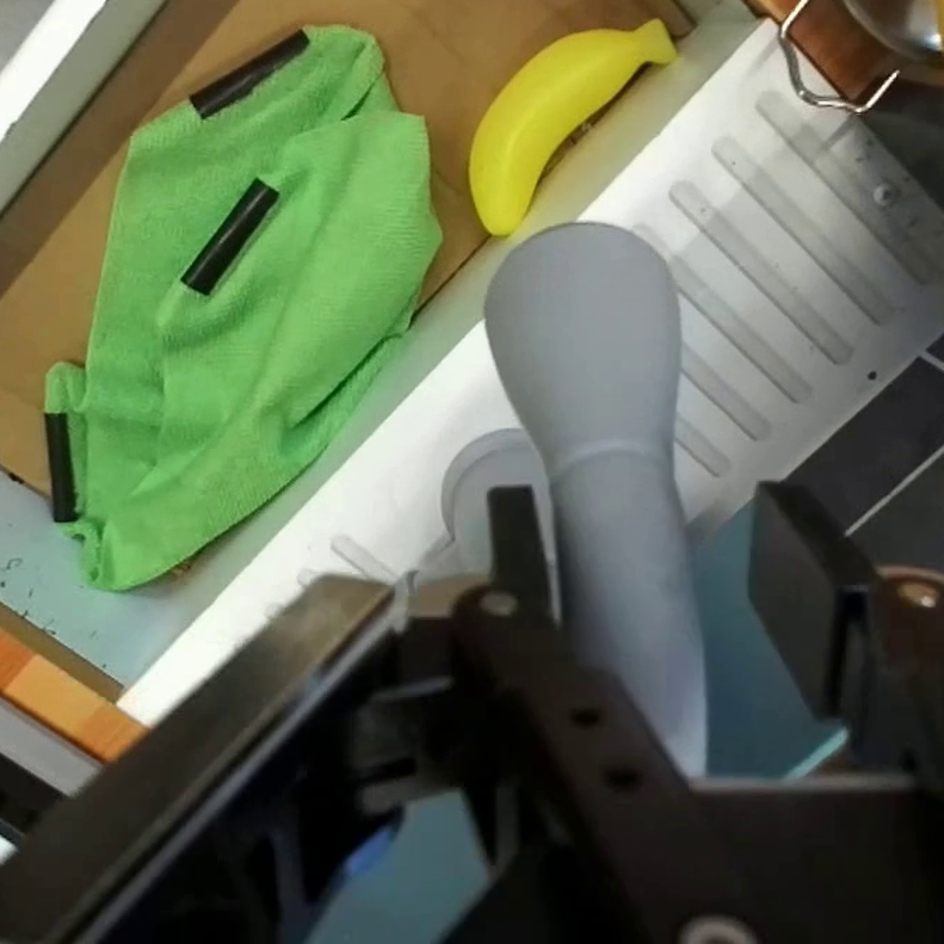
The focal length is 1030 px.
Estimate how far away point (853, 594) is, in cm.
13.2
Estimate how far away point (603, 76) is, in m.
0.39
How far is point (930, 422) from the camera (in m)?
0.32
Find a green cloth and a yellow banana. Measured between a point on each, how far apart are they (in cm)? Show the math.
Green cloth: pixel (215, 392), depth ~ 42.1 cm
Yellow banana: pixel (571, 79), depth ~ 38.7 cm
Offset across the image ~ 18.4 cm
Depth offset = 42.1 - 38.7 = 3.4 cm
Straight-line distance = sqrt(offset across the image**2 + depth offset**2) = sqrt(18.4**2 + 3.4**2) = 18.7 cm
